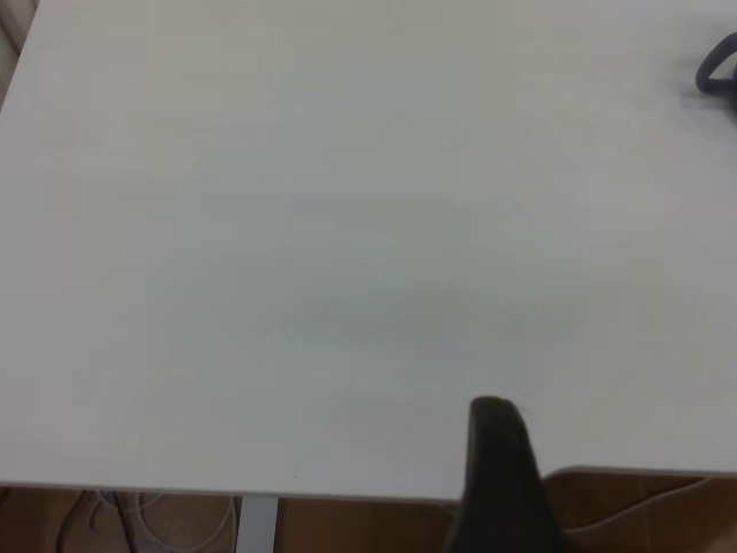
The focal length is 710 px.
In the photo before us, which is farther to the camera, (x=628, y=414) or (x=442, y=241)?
(x=442, y=241)

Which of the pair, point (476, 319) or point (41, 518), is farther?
point (41, 518)

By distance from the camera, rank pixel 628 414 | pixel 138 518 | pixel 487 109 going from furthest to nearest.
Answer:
pixel 138 518
pixel 487 109
pixel 628 414

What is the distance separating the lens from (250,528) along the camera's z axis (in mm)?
1094

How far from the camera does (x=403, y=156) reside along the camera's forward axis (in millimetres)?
561

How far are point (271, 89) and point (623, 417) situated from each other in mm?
373

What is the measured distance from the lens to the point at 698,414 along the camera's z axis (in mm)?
462

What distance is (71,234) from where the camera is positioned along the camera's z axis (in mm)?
532

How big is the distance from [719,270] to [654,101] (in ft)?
0.515

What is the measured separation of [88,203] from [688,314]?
44.6 cm

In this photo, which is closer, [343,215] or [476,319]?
[476,319]

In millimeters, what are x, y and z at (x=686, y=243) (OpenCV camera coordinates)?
(233, -24, 522)

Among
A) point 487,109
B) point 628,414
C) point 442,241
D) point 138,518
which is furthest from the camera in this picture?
point 138,518

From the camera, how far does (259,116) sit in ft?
1.906

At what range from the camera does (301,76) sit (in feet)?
1.966

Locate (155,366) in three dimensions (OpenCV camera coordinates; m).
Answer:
(-0.144, 0.061, 0.483)

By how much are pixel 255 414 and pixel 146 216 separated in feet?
0.589

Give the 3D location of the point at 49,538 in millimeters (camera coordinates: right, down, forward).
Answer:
(-503, 414, 1128)

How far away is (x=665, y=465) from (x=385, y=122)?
1.073 ft

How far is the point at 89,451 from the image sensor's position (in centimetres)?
45.6

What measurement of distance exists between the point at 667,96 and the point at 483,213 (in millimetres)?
193

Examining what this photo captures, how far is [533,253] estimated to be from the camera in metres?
0.520

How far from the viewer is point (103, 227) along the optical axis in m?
0.535
